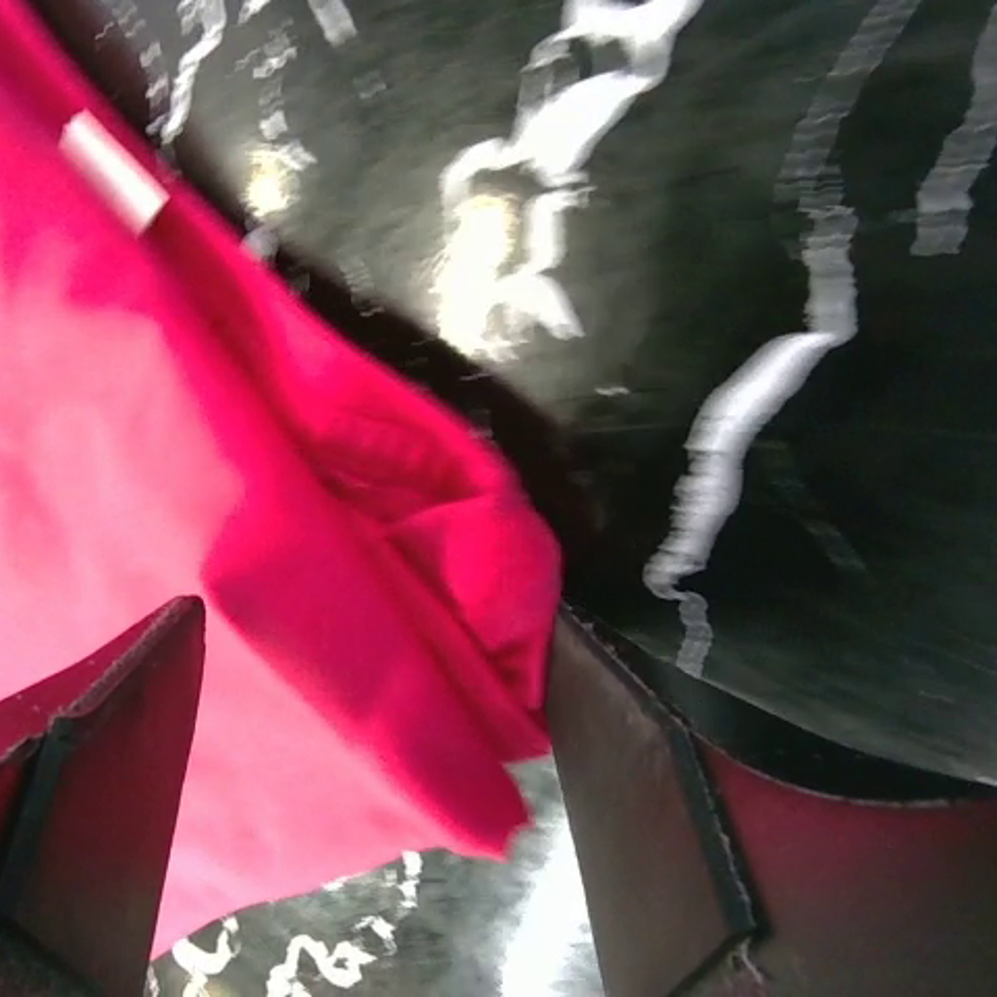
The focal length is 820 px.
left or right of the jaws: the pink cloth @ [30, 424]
Left.

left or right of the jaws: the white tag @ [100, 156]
Left.

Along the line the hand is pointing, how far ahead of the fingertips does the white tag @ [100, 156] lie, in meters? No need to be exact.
0.07 meters.

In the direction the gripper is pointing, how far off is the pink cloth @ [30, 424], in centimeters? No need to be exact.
4 centimeters.

